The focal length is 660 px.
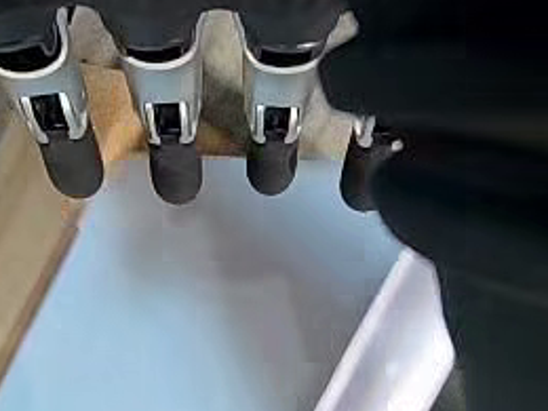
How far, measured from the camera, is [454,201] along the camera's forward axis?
0.07m

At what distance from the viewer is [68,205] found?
0.46 m

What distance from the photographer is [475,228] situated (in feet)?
0.21

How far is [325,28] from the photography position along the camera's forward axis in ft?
0.44

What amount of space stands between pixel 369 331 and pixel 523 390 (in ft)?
0.51

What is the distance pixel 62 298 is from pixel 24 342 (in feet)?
0.15

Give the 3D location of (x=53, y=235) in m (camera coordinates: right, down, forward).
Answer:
(-0.155, 0.020, 0.459)

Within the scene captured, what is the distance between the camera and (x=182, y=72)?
0.16 m

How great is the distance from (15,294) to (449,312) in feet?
1.44

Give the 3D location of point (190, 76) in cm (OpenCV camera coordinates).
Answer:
(-2.0, -3.0, 16.4)

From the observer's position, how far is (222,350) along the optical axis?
0.30 meters

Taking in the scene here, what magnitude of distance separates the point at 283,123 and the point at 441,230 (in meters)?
0.11

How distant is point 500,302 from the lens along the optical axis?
0.06 meters

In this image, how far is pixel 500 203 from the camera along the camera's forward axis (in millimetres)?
62

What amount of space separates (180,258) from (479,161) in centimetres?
31.0

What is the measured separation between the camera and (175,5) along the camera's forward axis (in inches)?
3.56

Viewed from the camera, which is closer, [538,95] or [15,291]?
[538,95]

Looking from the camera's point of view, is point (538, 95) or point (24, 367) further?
point (24, 367)

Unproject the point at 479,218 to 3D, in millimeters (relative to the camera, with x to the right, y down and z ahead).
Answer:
(19, 1, 63)
